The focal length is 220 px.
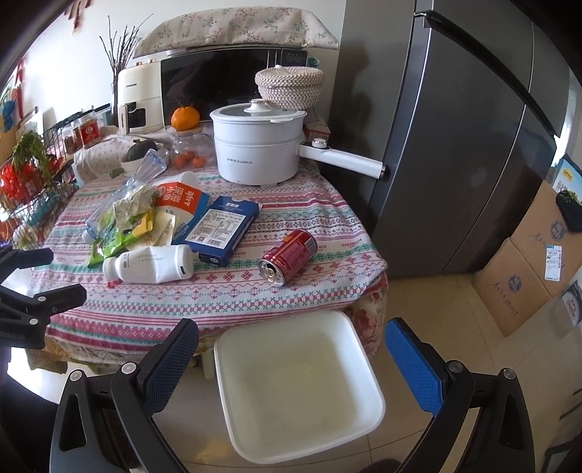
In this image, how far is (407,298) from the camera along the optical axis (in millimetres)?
718

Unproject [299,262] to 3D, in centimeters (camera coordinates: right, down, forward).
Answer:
(1.0, 0.9, 32.6)

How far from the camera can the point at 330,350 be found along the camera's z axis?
381 millimetres

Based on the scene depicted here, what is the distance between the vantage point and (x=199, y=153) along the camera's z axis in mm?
573

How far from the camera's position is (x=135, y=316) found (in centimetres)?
27.0

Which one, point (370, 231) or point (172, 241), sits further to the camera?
point (370, 231)

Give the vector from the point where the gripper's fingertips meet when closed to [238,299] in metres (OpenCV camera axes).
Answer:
(-0.079, 0.026, 0.184)

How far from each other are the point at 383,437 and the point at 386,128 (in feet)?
2.557

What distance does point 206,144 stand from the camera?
554 mm

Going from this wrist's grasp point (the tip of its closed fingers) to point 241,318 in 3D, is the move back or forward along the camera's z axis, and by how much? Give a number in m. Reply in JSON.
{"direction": "forward", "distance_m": 0.165}

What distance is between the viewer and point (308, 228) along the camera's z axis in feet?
1.430

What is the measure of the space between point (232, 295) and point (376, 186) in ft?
1.446

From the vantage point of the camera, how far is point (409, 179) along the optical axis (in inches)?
17.67

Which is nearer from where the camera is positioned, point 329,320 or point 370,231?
point 329,320

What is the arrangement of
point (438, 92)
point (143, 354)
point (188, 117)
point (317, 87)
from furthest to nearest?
point (188, 117) → point (317, 87) → point (438, 92) → point (143, 354)

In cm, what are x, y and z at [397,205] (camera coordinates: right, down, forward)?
(25.7, -12.4, 50.2)

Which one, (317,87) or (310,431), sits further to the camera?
(317,87)

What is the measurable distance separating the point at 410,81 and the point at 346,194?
0.450m

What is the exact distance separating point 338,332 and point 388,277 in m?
0.446

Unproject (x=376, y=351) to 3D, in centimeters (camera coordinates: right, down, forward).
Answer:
(20.6, 23.4, 49.1)

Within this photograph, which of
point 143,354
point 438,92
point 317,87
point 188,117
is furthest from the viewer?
point 188,117

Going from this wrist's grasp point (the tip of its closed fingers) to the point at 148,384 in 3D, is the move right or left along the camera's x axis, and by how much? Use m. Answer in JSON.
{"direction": "left", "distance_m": 0.055}

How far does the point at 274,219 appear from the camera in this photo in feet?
1.467

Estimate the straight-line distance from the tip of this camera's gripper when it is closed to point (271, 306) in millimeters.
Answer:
183

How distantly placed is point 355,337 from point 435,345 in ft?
1.582

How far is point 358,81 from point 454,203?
1.596ft

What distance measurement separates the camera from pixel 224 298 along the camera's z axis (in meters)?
0.313
